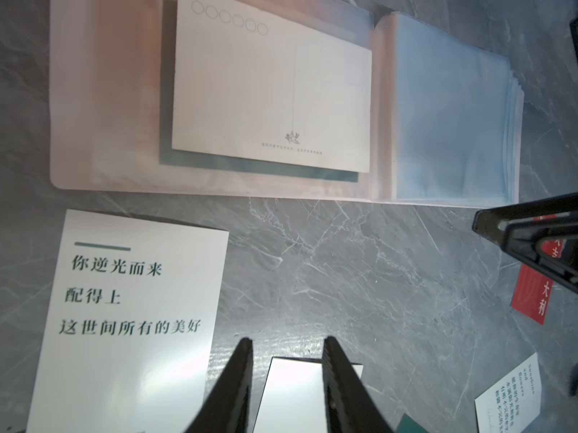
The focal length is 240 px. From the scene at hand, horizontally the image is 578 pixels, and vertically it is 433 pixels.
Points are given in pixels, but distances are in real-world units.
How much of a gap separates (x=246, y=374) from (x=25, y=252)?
0.144m

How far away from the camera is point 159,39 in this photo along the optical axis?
0.498 feet

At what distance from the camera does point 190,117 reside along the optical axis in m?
0.144

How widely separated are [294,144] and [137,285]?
0.132 meters

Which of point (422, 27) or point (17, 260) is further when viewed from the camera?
point (422, 27)

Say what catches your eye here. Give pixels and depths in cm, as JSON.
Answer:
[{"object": "white card", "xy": [130, 318], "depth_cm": 15.2}, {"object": "open album", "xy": [101, 112], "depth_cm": 14.2}]

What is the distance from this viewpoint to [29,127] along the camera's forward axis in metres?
0.131

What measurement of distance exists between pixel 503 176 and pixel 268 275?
0.966 feet

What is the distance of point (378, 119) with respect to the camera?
0.201 metres

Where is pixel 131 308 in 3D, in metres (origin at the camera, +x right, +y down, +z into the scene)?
(-0.098, 0.054, 0.152)

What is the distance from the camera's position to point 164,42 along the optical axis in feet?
0.502

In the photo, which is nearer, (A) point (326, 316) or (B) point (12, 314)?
(B) point (12, 314)

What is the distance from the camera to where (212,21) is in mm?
148

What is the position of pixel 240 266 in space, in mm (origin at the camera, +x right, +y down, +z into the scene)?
(-36, 34, 179)

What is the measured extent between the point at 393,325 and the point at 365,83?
210 millimetres

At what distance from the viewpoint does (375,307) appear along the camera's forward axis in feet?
0.755

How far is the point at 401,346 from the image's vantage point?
245 mm

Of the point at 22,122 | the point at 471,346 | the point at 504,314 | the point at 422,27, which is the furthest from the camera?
the point at 504,314
